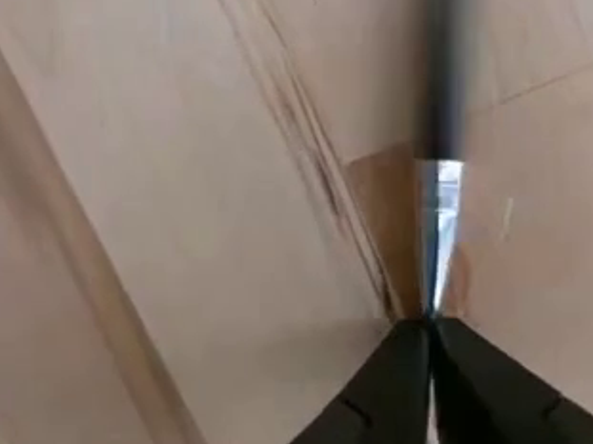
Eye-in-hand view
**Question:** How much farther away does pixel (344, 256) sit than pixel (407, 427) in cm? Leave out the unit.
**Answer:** 3.2

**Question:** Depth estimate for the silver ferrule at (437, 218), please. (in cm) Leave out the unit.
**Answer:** 9.3

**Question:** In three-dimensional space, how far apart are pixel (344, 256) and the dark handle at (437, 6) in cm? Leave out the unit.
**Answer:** 4.0

